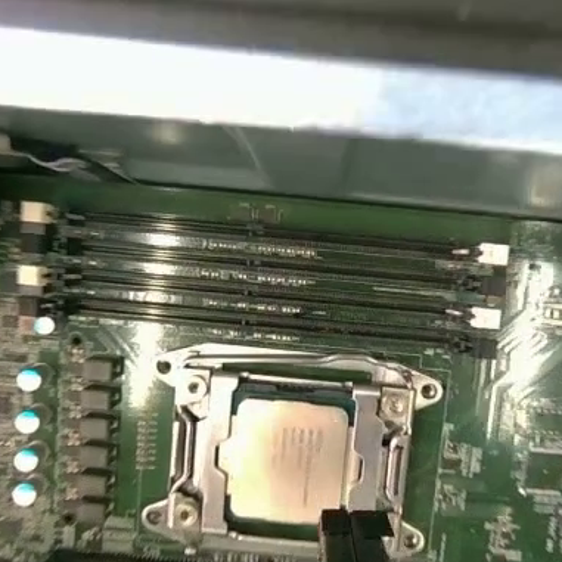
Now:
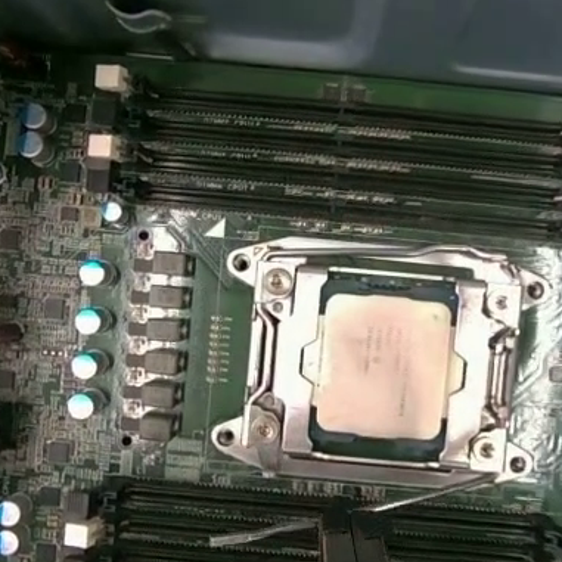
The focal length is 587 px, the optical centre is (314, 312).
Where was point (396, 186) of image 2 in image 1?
[302, 298]
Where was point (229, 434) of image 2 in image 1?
[157, 514]
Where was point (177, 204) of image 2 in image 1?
[105, 313]
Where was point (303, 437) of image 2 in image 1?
[219, 520]
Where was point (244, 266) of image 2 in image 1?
[166, 369]
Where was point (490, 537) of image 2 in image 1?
out of view
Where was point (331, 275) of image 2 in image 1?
[242, 380]
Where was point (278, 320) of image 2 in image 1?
[196, 419]
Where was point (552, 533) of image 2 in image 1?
out of view
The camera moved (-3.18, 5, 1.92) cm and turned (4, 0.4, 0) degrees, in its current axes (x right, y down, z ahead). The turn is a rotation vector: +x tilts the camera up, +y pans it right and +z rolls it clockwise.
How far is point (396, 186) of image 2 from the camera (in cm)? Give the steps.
In image 1: (302, 298)
Lens distortion: small
Corrected for the turn = (302, 298) rotated by (-4, -0.4, 0) degrees = (298, 339)
Disparity in y = 339 − 186 = 153 px
Pixels from centre = 339 − 312 = 27 px
Depth = (focal length × move down − pixels from centre × move ahead) ÷ disparity = (587 × 5 − 27 × 1.92) ÷ 153 = (2935 − 51.84) ÷ 153 = 2883.16 ÷ 153 = 18.8 cm
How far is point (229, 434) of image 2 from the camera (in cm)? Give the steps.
In image 1: (157, 514)
Lens distortion: small
Corrected for the turn = (157, 514) rotated by (-4, -0.4, 0) degrees = (148, 561)
Disparity in y = 561 − 434 = 127 px
Pixels from centre = 561 − 312 = 249 px
Depth = (focal length × move down − pixels from centre × move ahead) ÷ disparity = (587 × 5 − 249 × 1.92) ÷ 127 = (2935 − 478.08) ÷ 127 = 2456.92 ÷ 127 = 19.3 cm
